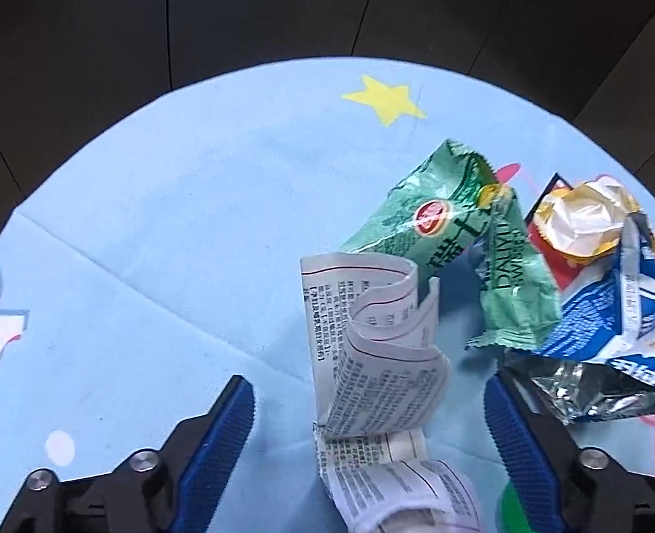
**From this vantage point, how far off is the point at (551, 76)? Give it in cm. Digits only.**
94.1

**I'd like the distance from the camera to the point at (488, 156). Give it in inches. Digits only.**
8.9

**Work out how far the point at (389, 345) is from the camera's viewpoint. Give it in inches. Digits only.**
3.5

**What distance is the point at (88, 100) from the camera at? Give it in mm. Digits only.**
521

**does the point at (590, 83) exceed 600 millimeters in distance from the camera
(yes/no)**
yes

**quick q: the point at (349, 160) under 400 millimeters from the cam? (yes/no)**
yes

